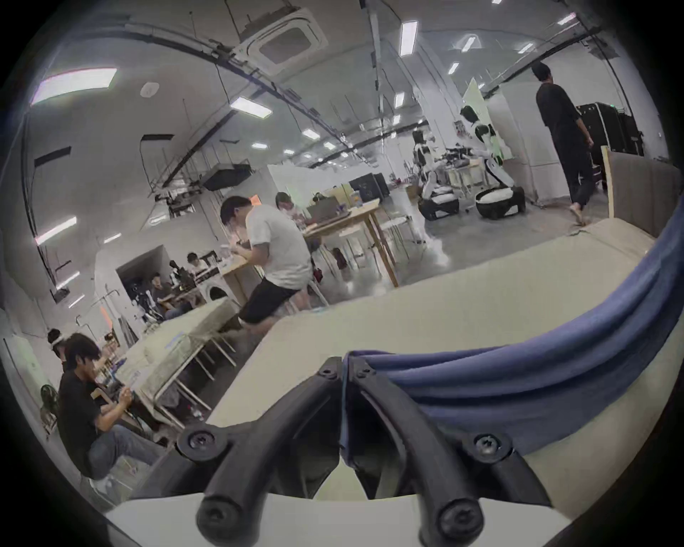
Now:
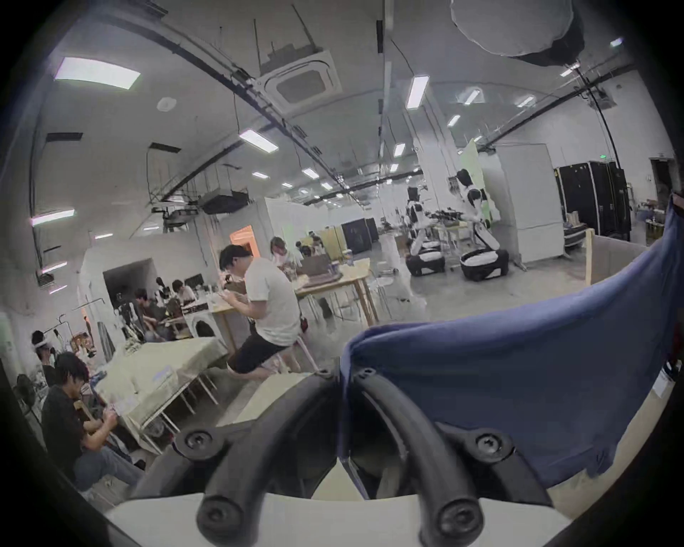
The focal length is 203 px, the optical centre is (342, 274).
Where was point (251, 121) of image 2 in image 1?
[240, 90]
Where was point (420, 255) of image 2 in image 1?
[433, 198]
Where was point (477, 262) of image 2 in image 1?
[492, 199]
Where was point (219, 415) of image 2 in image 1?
[234, 375]
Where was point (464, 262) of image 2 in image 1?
[479, 200]
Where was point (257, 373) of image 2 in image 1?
[270, 321]
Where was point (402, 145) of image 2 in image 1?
[402, 95]
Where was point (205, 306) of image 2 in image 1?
[216, 270]
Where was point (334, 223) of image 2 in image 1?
[341, 181]
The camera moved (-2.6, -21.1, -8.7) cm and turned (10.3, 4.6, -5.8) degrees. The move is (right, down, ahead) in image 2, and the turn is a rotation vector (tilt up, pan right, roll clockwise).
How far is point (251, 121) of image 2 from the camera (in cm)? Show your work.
Match in image 1: (240, 90)
Lens distortion: too large to triangulate
Depth ≈ 357.1 cm
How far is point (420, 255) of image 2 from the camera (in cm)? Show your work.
Match in image 1: (433, 198)
Lens distortion: too large to triangulate
Depth ≈ 337.6 cm
